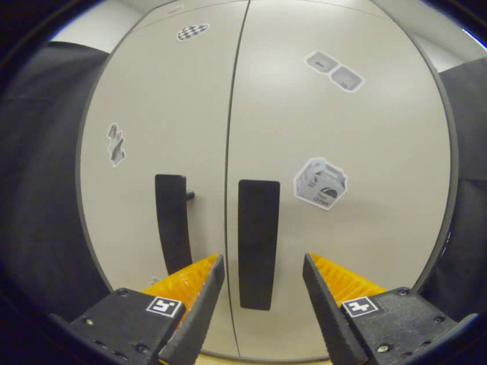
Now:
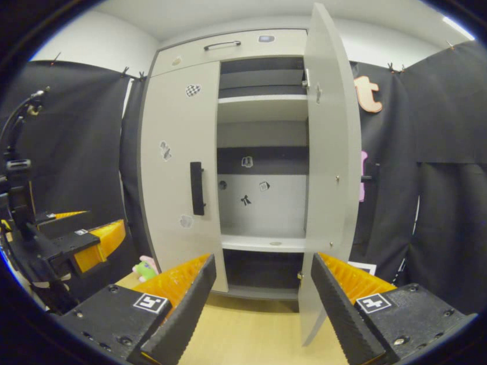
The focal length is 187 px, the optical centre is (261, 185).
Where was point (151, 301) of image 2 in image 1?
on the gripper
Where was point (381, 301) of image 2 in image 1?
on the gripper
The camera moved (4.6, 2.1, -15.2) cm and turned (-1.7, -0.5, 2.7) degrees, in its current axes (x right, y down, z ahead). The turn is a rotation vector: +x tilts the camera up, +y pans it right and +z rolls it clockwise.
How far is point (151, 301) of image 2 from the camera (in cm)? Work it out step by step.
Same point in image 1: it moves with the camera, so can't triangulate
Depth ≈ 4.7 cm
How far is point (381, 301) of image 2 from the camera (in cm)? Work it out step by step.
Same point in image 1: it moves with the camera, so can't triangulate
Depth ≈ 4.5 cm
